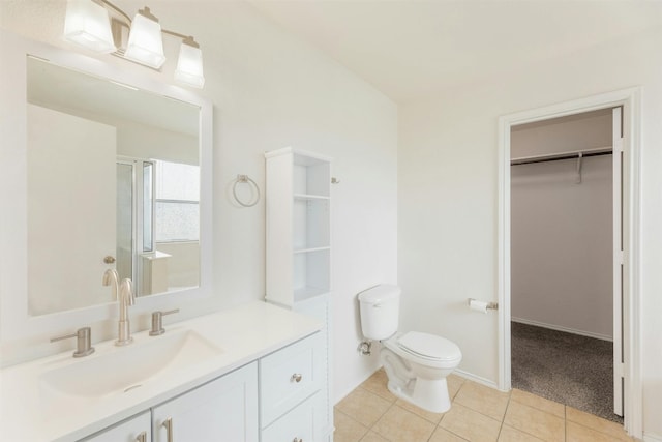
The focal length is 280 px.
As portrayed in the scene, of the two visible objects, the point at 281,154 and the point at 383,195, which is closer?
the point at 281,154

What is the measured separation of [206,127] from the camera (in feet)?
4.27

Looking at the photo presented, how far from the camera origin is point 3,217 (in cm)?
84

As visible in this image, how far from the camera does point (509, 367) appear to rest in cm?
218

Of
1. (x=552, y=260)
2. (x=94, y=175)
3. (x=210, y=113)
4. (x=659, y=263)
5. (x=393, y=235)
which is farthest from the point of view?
(x=552, y=260)

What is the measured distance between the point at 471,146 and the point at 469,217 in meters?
0.60

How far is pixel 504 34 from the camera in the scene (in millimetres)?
1724

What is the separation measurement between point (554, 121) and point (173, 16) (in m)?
3.55

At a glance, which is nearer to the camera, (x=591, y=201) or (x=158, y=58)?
(x=158, y=58)

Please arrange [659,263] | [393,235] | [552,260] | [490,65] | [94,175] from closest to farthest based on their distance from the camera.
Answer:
1. [94,175]
2. [659,263]
3. [490,65]
4. [393,235]
5. [552,260]

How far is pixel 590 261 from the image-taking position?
2984mm

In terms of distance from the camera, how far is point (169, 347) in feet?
3.55

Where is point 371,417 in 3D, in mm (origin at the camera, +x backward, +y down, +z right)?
(-1891, 1331, 277)

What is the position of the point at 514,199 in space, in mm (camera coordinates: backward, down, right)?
(-3453, -269, 2271)

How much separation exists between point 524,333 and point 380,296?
7.10 feet

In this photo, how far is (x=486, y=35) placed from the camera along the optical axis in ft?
5.70

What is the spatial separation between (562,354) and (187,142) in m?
3.57

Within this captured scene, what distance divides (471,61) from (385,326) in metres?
2.08

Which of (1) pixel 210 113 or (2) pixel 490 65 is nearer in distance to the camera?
(1) pixel 210 113

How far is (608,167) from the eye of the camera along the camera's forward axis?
285cm

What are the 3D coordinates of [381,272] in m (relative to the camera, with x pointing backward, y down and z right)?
(-2.51, 0.46, 0.45)

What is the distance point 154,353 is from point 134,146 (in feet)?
2.65

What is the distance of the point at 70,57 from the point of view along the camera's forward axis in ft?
3.13
